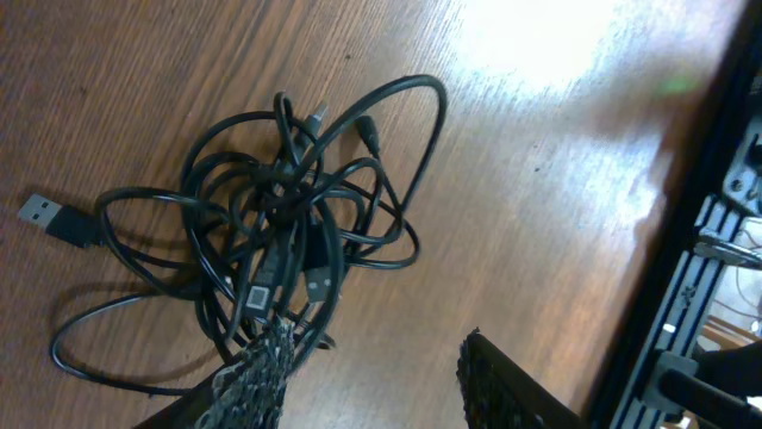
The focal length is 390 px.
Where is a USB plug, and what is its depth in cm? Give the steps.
Position in the image: (67, 224)
Edges: (56, 237), (69, 207)
Size in pixels = √((69 - 56)² + (237 - 207)²) = 33 px
Physical size ≈ 1.5 cm
Depth = focal length × physical size / size in pixels = 390 × 1.5 / 33 = 17.7 cm
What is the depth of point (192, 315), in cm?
20.6
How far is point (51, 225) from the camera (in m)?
0.17
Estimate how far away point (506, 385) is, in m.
0.07
